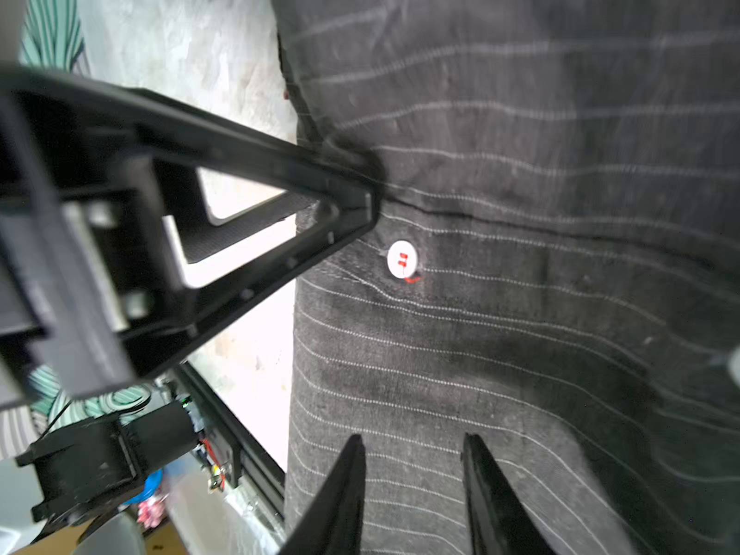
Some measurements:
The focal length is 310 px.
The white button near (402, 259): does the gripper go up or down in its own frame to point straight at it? Up.
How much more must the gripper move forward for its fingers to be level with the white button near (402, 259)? 0.045 m.
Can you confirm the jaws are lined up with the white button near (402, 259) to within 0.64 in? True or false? false
